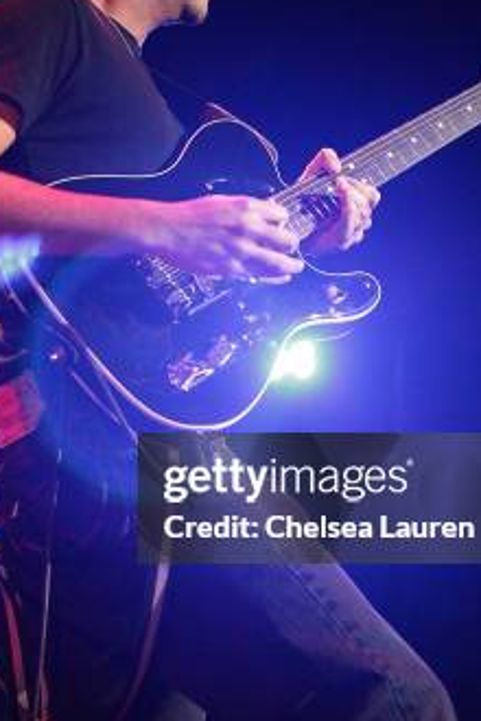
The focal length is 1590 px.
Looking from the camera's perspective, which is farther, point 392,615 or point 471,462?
point 392,615

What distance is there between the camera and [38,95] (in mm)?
2152

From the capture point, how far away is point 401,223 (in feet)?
15.0

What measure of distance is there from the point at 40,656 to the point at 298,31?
2.48 m

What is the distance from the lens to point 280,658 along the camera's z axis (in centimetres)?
194

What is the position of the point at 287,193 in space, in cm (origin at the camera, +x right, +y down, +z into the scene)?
(7, -26, 246)

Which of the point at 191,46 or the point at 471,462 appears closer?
the point at 471,462

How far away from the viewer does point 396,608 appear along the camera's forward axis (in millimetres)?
5025

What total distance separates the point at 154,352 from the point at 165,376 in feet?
0.12

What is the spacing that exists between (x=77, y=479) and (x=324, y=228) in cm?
63

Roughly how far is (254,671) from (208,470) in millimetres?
381

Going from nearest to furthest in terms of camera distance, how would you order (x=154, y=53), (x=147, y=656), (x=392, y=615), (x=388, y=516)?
(x=147, y=656)
(x=388, y=516)
(x=154, y=53)
(x=392, y=615)

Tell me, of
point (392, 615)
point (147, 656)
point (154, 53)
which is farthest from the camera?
point (392, 615)

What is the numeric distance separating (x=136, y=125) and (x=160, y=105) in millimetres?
73

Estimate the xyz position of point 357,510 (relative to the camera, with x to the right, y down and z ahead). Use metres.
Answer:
(0.21, 0.27, 2.91)

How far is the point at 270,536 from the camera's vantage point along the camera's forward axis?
6.68ft

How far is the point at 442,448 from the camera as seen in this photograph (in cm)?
314

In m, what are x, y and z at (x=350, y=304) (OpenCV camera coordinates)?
(0.17, -0.09, 2.51)

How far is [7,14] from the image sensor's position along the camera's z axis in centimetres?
215

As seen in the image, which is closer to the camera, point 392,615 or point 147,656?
point 147,656

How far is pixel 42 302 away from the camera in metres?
2.14

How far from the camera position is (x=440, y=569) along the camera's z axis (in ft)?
16.5

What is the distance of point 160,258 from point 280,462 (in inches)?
24.1
